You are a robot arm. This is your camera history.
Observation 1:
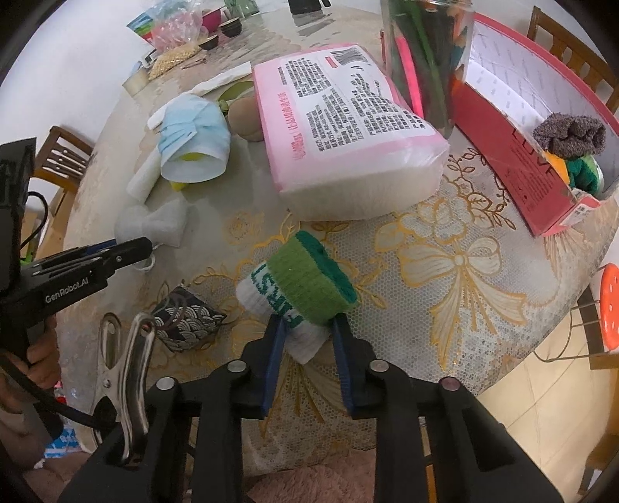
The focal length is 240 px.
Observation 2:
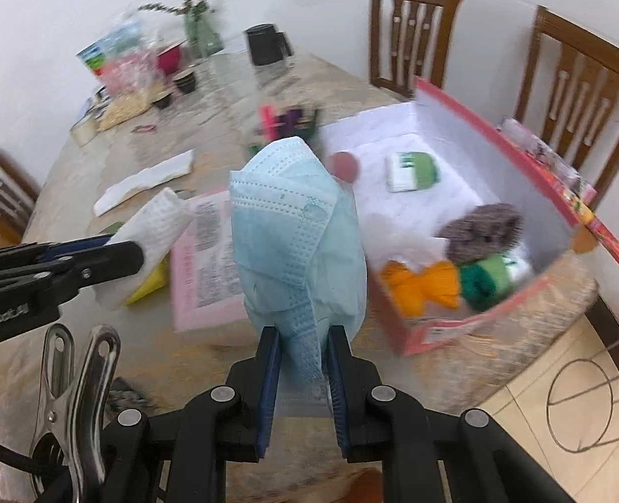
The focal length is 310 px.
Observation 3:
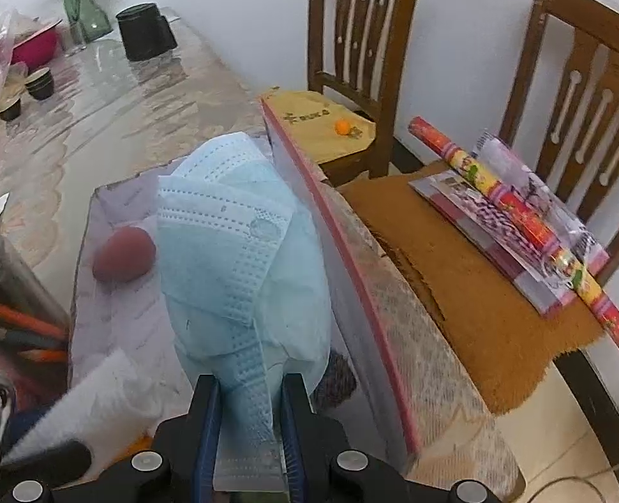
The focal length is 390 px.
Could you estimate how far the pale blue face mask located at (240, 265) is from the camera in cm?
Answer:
approximately 11.1cm
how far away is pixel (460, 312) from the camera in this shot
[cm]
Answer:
approximately 57.5cm
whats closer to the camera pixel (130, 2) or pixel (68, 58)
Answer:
pixel (68, 58)
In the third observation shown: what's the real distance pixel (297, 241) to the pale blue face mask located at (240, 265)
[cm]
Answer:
approximately 2.0cm
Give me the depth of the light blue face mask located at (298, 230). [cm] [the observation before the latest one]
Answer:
approximately 11.4cm
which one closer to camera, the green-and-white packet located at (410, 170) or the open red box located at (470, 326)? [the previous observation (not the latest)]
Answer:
the open red box
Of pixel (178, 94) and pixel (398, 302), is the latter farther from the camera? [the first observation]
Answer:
no
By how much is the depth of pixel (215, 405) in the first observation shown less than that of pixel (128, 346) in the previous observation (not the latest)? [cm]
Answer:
21.5cm
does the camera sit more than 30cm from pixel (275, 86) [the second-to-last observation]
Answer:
yes
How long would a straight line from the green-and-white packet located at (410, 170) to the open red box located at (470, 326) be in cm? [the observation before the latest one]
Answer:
approximately 17.6cm
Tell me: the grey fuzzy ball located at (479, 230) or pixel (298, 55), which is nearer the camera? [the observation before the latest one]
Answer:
the grey fuzzy ball located at (479, 230)
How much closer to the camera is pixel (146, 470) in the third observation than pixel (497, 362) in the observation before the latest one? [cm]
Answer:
13.9cm
